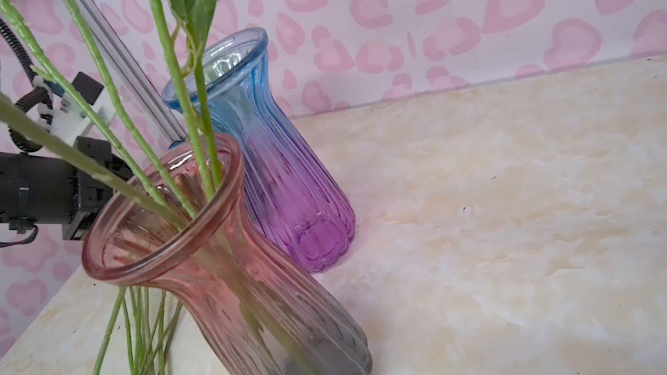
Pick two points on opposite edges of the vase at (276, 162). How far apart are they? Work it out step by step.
True size: about 23.3 cm
Edges: (218, 43), (327, 266)
Size in pixels = sqrt((327 - 218)^2 + (266 - 43)^2) = 248 px
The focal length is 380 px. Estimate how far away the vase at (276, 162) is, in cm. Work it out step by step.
Distance from the camera = focal length * true size / size in pixels = 380 * 23.3 / 248 = 35.7 cm
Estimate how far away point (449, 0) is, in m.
0.49
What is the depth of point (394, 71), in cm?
58.8
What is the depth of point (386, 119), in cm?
55.9
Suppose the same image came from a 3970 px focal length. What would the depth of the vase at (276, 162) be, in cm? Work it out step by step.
Distance from the camera = focal length * true size / size in pixels = 3970 * 23.3 / 248 = 373.0 cm
